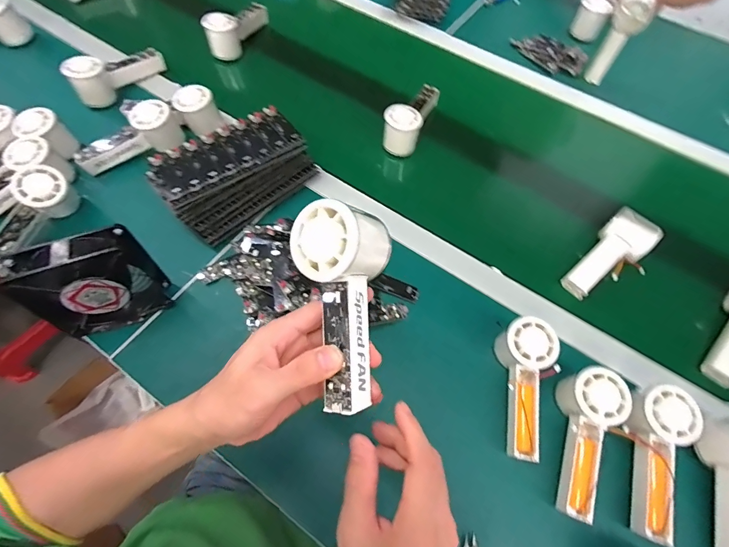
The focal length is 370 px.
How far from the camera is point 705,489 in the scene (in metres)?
0.39

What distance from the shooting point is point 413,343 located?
1.785ft

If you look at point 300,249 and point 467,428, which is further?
point 467,428

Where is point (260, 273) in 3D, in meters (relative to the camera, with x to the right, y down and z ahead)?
(-0.132, 0.000, 0.472)

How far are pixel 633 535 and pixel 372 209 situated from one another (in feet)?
1.60

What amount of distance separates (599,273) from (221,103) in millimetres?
787

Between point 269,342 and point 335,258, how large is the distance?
8.6 cm

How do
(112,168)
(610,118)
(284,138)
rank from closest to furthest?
(284,138) → (112,168) → (610,118)

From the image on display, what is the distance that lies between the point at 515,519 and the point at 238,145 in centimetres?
59.4

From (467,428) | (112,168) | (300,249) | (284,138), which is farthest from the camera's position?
(112,168)

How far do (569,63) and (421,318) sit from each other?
63.7cm

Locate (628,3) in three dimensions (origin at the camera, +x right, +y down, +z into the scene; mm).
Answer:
(445, -455, 612)

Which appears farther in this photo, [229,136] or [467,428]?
[229,136]

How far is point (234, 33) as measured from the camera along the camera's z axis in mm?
707

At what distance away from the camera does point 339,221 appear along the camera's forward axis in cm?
25.0

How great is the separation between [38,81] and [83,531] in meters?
0.91

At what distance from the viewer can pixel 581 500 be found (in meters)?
0.37

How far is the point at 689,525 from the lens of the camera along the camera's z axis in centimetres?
37.9

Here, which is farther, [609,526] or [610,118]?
[610,118]

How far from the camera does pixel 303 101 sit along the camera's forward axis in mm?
916

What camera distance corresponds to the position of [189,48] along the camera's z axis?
1280 mm

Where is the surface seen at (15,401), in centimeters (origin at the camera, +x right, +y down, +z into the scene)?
(-129.2, 47.5, 139.8)

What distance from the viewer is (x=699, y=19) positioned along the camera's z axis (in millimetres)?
1882
